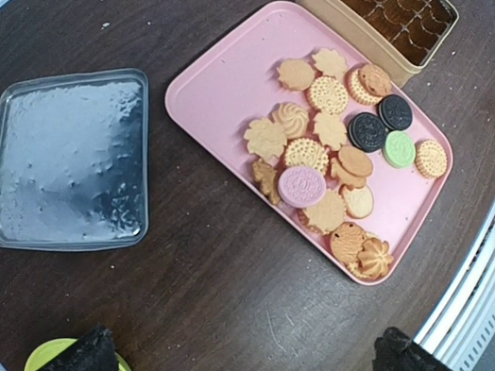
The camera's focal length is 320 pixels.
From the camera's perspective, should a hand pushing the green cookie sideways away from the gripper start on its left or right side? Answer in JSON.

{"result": "left"}

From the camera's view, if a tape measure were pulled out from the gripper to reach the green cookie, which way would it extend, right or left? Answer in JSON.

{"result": "right"}

